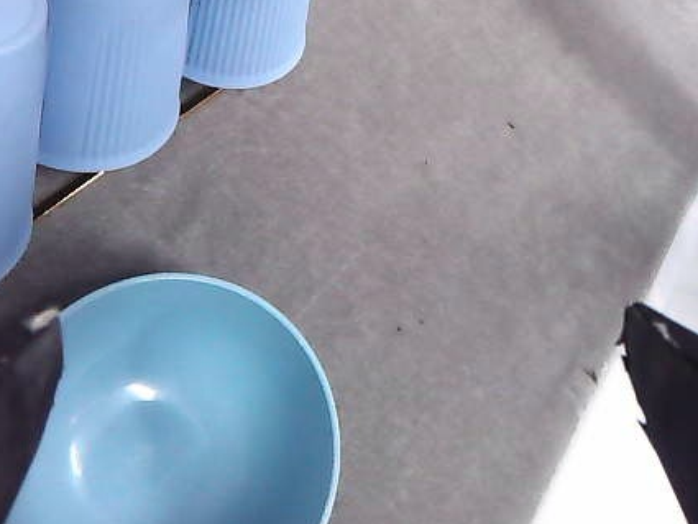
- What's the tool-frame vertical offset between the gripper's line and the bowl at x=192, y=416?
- Down by 13.9 cm
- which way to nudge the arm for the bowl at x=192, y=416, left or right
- Left
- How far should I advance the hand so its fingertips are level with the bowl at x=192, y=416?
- About 14.6 cm
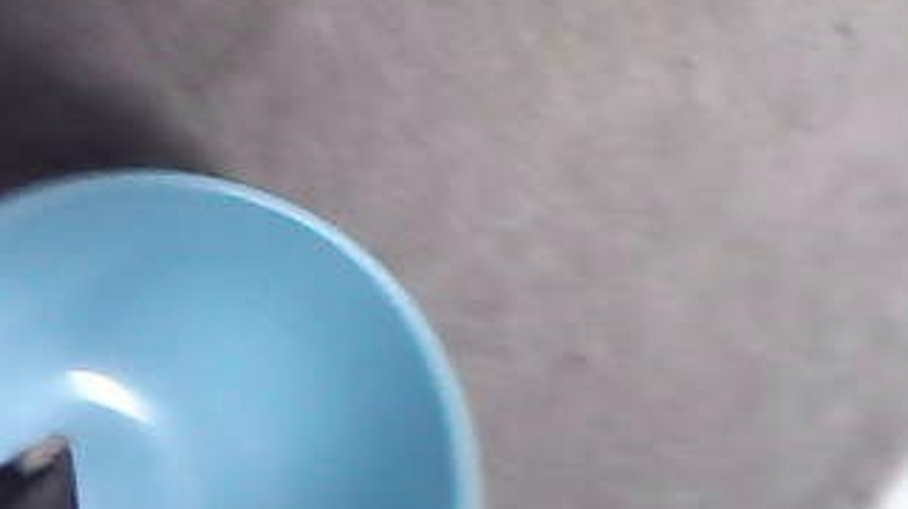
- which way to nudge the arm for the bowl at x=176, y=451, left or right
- Left
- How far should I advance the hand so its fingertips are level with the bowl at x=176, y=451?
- About 12.4 cm
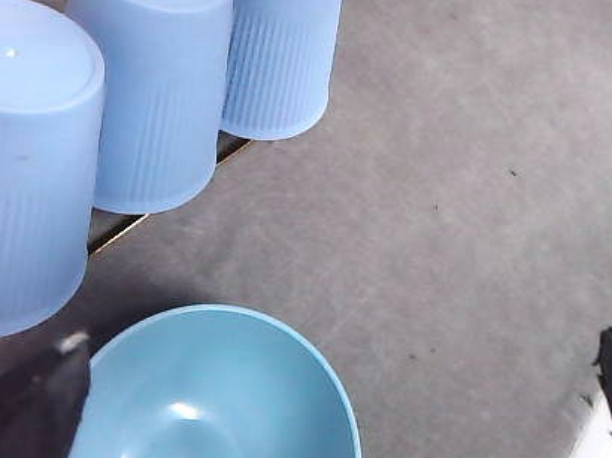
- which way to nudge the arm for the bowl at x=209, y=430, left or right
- Left
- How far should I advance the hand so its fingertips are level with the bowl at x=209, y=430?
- About 14.8 cm
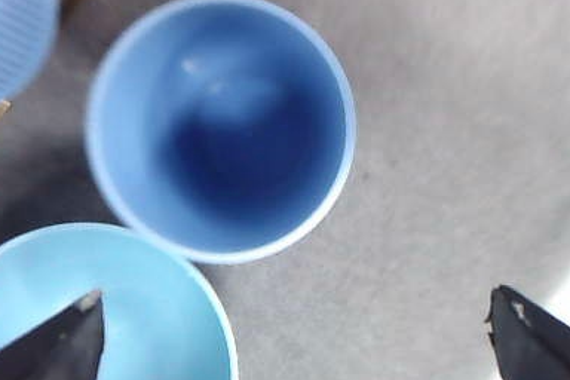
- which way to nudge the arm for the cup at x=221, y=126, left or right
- Left
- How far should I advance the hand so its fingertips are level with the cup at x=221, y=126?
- About 19.7 cm
